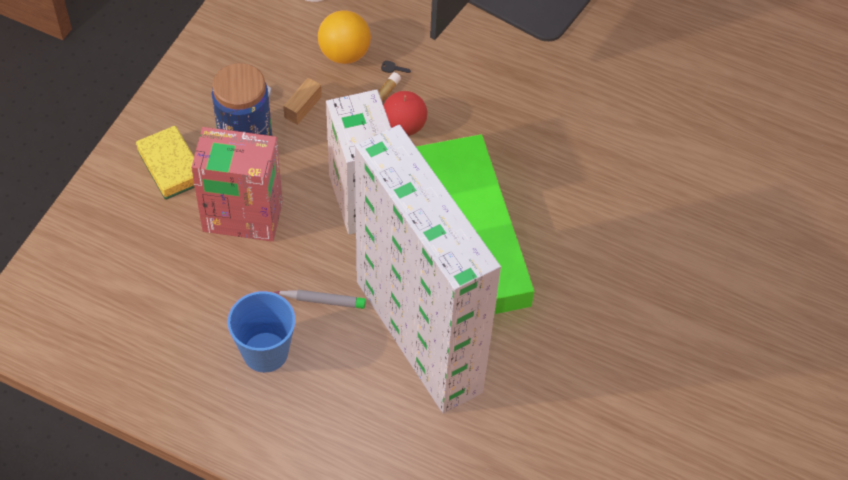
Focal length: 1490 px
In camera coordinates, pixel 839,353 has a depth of 1.87m.
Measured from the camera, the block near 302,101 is 2.02m away.
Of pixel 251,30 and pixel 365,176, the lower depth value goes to pixel 365,176.
